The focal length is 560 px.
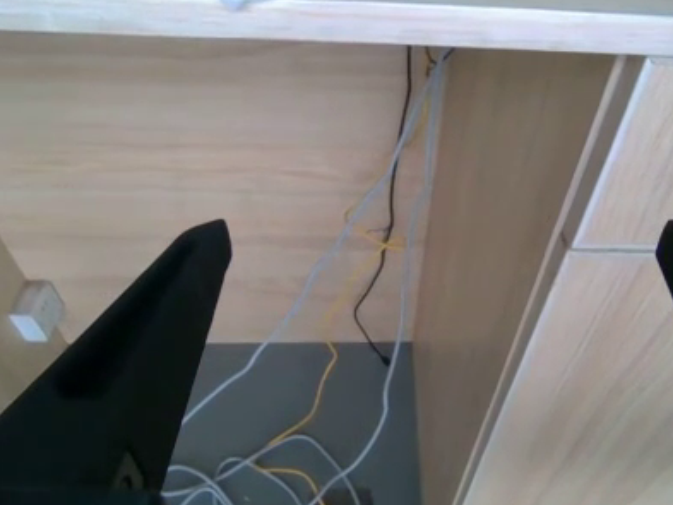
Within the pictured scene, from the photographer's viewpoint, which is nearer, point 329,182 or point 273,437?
point 329,182

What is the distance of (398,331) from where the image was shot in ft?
3.92

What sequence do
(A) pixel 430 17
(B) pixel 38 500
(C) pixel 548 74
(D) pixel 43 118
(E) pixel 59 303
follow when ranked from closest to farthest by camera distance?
(B) pixel 38 500, (A) pixel 430 17, (C) pixel 548 74, (D) pixel 43 118, (E) pixel 59 303

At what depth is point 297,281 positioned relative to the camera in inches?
43.51

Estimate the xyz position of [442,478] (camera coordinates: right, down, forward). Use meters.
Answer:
(0.149, 0.314, 0.787)

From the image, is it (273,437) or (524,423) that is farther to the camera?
(273,437)

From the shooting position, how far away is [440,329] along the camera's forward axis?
2.684 feet

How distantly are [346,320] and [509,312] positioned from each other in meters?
0.74

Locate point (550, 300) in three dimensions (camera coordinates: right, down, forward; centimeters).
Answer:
(13.9, 3.1, 36.1)

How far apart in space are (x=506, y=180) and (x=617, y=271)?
16.1 centimetres

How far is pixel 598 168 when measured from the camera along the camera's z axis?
0.938 ft

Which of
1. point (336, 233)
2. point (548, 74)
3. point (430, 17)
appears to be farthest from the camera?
point (336, 233)

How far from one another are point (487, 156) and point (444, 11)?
1.098 ft

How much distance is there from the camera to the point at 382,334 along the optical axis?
1.21 meters

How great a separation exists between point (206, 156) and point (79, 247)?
32.0cm

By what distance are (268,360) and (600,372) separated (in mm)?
866

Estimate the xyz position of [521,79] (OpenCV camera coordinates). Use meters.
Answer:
(0.143, -0.133, 0.434)

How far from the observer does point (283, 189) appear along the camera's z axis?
37.32 inches

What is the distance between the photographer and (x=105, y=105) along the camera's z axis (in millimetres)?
857

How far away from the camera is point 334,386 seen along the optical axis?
1162 millimetres

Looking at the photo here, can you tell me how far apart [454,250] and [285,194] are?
345mm

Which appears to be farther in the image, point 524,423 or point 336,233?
point 336,233

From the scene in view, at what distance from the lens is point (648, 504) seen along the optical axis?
0.63 metres
